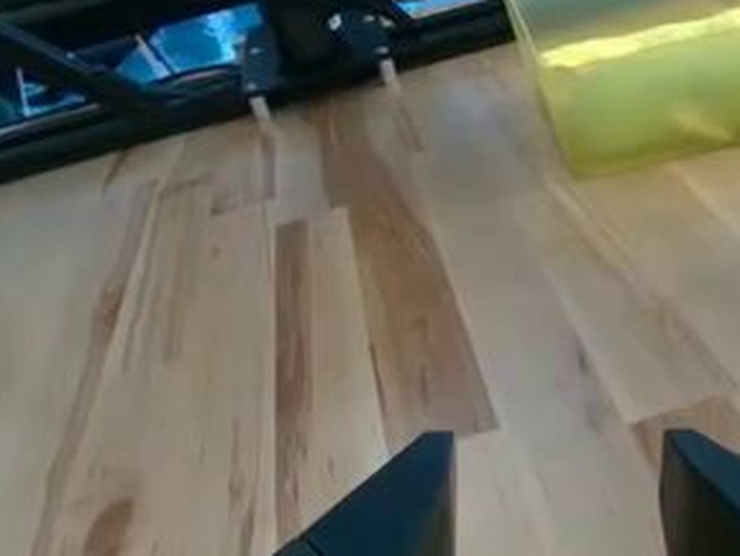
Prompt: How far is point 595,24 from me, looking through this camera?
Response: I'd estimate 24.4 inches.

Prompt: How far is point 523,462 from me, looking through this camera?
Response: I'd estimate 11.6 inches.

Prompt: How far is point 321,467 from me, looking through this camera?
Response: I'd estimate 12.7 inches.

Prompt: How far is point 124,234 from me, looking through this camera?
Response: I'd estimate 22.7 inches.

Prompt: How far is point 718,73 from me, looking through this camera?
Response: I'd estimate 17.1 inches.

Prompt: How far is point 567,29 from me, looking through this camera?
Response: I'd estimate 24.4 inches.

